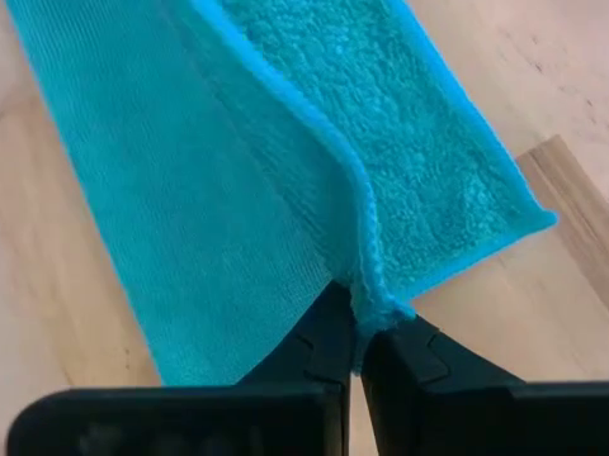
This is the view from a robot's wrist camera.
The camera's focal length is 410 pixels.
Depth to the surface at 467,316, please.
Roughly 5.7in
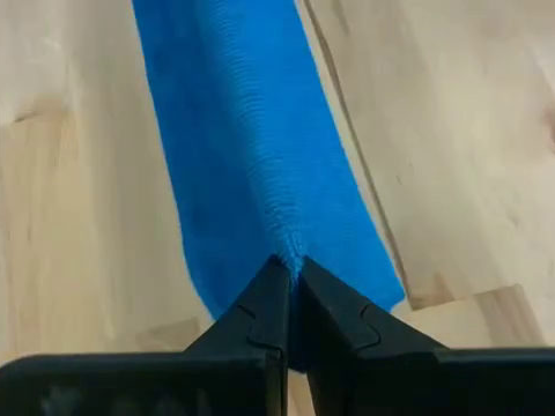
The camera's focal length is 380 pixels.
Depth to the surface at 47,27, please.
Roughly 8.1in
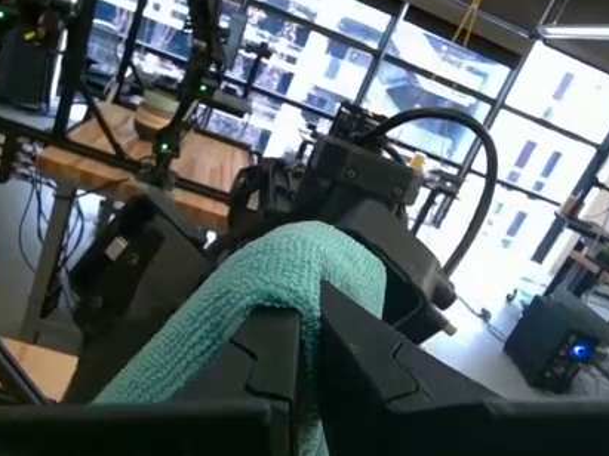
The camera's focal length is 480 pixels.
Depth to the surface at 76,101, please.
Roughly 71.9in
